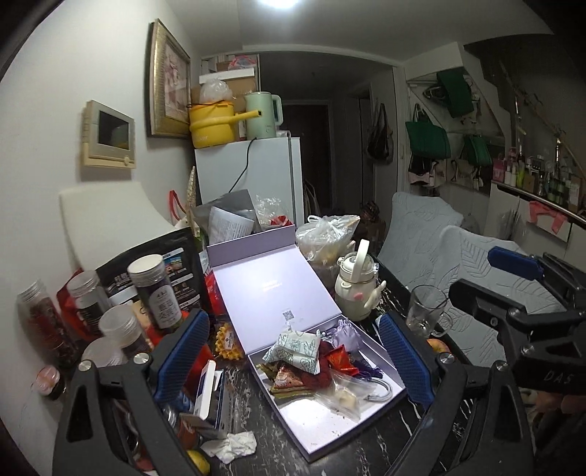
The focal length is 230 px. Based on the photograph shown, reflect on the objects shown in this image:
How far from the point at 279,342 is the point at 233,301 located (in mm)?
143

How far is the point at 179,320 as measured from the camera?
0.31 m

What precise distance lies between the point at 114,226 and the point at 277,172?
0.79 m

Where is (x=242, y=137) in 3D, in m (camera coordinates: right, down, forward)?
(-0.267, -0.598, 1.092)

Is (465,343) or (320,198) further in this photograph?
(320,198)

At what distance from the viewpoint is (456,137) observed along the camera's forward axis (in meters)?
1.69

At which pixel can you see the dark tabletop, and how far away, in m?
(264, 432), 0.281 m

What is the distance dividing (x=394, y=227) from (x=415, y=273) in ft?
0.93

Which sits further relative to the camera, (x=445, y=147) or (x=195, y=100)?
(x=445, y=147)

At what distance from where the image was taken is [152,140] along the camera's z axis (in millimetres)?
635

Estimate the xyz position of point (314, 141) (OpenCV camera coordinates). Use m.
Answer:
(0.402, -1.843, 3.601)

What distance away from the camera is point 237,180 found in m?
1.00

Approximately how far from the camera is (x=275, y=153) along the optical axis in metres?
1.00

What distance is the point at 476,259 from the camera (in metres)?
0.47

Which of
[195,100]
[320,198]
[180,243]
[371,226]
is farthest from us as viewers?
[320,198]

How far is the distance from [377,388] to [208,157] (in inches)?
42.35

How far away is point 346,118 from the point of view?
3044 mm

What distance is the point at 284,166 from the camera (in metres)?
1.04
